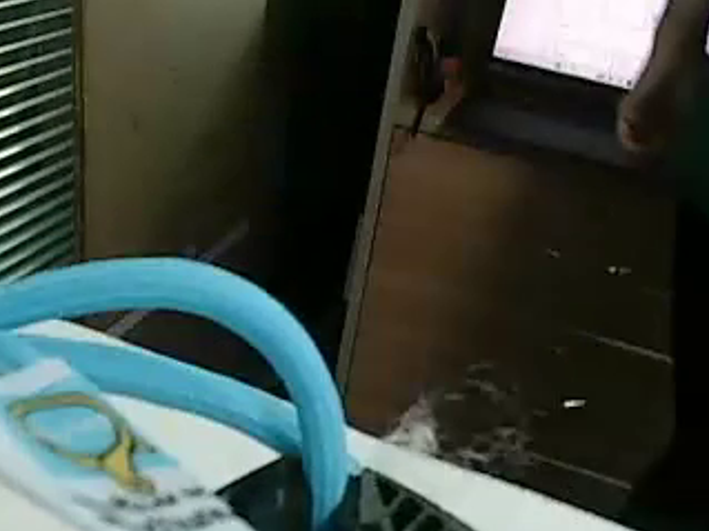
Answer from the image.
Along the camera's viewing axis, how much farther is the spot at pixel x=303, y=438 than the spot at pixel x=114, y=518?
About 1.2 in further away.
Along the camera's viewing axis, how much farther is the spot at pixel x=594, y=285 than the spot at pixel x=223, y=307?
About 46.4 in further away.
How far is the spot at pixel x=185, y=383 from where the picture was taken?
5.2 in or so.
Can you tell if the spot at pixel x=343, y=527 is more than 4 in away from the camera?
Yes
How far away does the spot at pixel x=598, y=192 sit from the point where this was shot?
It's roughly 49.4 in from the lens.
